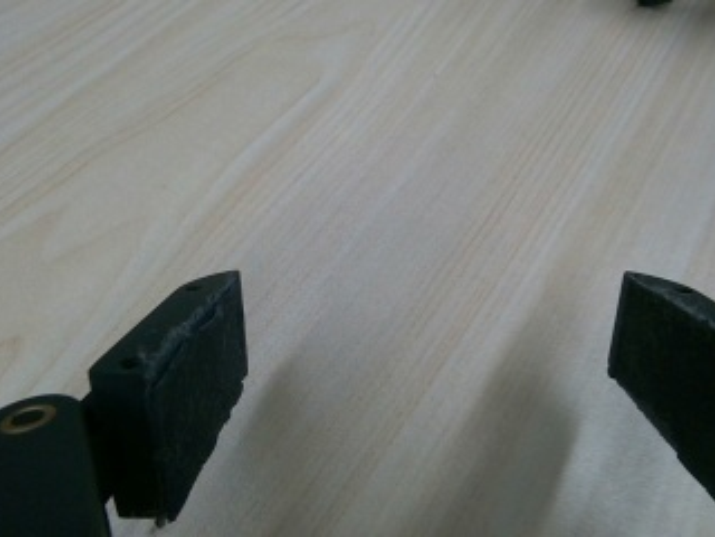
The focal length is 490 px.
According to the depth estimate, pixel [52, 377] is 118 mm from the camera.
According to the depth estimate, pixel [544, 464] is 105 mm from the camera.
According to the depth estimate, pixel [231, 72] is 163 mm from the camera.
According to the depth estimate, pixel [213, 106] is 156 mm from the camera.
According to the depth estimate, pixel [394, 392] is 114 mm from the camera.
